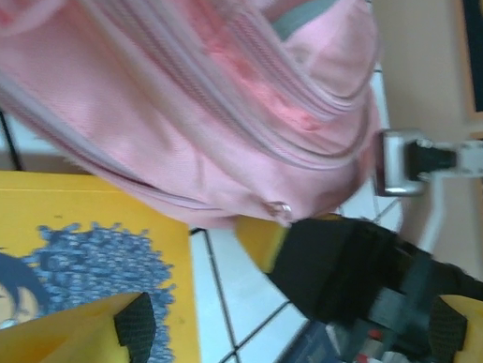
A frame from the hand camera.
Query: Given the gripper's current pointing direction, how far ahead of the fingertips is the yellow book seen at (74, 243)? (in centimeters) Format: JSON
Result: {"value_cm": 7.2}
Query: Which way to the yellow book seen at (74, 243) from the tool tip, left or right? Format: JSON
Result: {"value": "left"}
